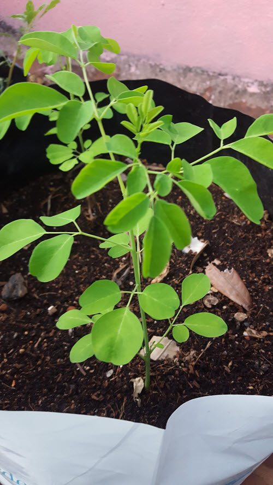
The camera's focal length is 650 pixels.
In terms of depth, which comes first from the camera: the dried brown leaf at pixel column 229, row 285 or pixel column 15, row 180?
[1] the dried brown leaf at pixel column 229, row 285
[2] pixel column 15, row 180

[1] the dried brown leaf at pixel column 229, row 285

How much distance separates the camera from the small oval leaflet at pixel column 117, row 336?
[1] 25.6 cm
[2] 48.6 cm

[1] 25.6 cm

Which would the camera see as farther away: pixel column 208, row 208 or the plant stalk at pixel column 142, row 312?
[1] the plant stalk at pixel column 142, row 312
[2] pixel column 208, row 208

[1] the plant stalk at pixel column 142, row 312

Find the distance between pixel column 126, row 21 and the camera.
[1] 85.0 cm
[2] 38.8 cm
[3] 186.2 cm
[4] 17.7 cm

[2] 38.8 cm

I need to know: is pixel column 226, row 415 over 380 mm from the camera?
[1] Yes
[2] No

[2] No

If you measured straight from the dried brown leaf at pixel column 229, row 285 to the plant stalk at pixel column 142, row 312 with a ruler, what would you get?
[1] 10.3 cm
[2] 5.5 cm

[1] 10.3 cm

